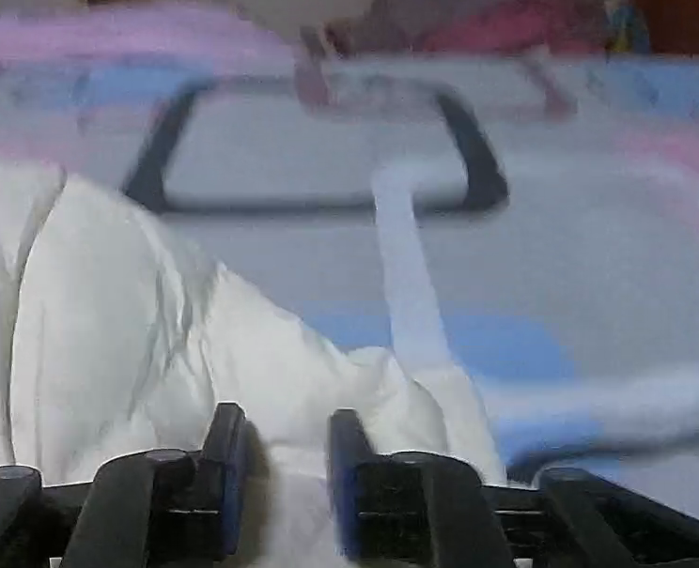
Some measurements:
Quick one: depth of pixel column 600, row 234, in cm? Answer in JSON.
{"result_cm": 42.1}
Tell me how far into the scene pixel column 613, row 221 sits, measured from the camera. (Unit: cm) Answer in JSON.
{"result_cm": 43.6}
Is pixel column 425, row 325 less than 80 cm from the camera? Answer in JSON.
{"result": true}
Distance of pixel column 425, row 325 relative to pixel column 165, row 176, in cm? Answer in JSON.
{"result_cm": 21.8}
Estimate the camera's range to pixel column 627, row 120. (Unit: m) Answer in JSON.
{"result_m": 0.588}
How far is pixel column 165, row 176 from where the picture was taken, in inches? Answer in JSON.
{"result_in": 17.9}
